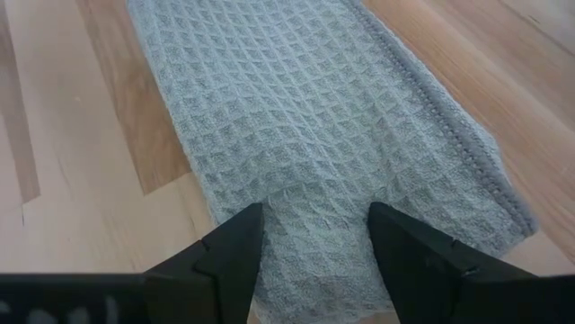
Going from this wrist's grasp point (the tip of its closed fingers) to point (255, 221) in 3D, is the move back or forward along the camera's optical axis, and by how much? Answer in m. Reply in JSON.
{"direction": "back", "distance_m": 0.020}

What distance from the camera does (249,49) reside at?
13.8 cm

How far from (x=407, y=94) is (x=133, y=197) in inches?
4.72

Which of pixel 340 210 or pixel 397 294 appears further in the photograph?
pixel 340 210

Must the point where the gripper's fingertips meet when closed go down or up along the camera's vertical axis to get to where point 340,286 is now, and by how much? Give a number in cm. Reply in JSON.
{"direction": "down", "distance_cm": 2.1}

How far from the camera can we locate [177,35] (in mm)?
136

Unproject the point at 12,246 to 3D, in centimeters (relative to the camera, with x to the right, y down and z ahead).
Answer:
(-11.1, 3.3, 11.6)

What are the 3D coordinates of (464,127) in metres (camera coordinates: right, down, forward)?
(0.065, -0.013, 0.107)

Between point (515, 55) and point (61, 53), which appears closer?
point (515, 55)

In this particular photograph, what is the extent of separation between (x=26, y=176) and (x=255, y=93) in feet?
0.35

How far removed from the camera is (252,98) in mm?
124

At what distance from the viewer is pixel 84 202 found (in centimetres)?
12.1

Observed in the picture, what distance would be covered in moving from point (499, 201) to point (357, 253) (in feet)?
0.17

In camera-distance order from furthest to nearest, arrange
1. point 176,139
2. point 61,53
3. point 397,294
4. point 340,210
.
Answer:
point 61,53, point 176,139, point 340,210, point 397,294

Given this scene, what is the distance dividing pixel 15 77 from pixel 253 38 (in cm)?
12.5

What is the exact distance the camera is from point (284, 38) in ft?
0.47

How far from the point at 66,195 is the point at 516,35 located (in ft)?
0.70

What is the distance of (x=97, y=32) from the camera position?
15.7cm

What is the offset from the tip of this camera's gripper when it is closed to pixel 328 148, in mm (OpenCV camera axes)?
(5, -24, 7)

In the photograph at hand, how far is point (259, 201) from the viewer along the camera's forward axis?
107mm

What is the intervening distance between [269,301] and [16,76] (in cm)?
17.1

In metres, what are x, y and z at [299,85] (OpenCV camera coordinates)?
(0.005, -0.035, 0.131)

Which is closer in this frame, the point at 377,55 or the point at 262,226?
the point at 262,226

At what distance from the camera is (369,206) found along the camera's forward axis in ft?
0.36

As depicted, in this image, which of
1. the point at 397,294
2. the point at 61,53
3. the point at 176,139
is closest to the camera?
the point at 397,294

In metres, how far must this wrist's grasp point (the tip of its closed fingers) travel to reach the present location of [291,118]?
0.04

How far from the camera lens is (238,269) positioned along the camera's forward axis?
72mm
